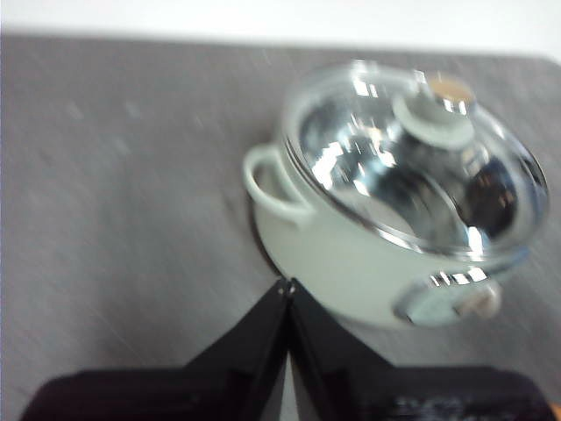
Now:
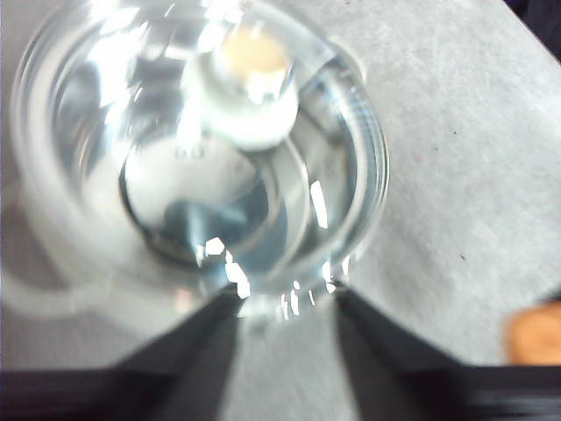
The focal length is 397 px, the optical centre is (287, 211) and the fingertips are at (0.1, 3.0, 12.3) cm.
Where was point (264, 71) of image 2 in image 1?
[454, 96]
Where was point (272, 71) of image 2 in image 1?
[460, 96]
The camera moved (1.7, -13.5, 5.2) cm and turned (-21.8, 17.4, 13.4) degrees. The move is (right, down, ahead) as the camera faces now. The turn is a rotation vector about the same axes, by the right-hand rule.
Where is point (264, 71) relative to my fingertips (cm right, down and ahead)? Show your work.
Same point in image 1: (454, 96)
Lens distortion: small
With the camera's turn undone = (454, 96) rotated by (21.8, -17.4, -13.4) degrees = (291, -110)
Disparity in y = -110 - 71 = -181 px
Pixels from centre = -110 - 211 = -321 px
Depth = (focal length * move down - pixels from centre * move ahead) / disparity = (397 * (-13.5) - (-321) * 5.2) / (-181) = (-5359.5 - (-1669.2)) / (-181) = -3690.3 / (-181) = 20.4 cm
Right of the camera = (x - centre x) * depth / focal length = (264 - 287) * 20.4 / 397 = -1.2 cm
Down from the camera = (y - centre y) * depth / focal length = (71 - 211) * 20.4 / 397 = -7.2 cm
Offset = (right, down, depth) - fingertips = (-1.2, -7.2, 20.4) - (0.1, 3.0, 12.3) = (-1.3, -10.2, 8.1) cm
Would the fingertips close on that exact spot? no
